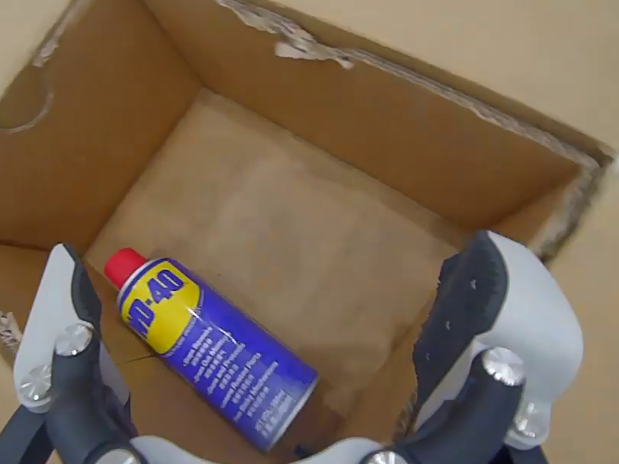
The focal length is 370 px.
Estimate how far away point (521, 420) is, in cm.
7.0
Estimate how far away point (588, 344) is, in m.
0.12
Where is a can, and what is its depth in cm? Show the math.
Pixel: (219, 347)
Opposite edges: (175, 373), (230, 304)
Apparent span = √((230 - 175)² + (373 - 304)²) = 88 px
True span ≈ 6.3 cm
Depth = focal length × true span / apparent span = 370 × 6.3 / 88 = 26.5 cm
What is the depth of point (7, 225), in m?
0.28
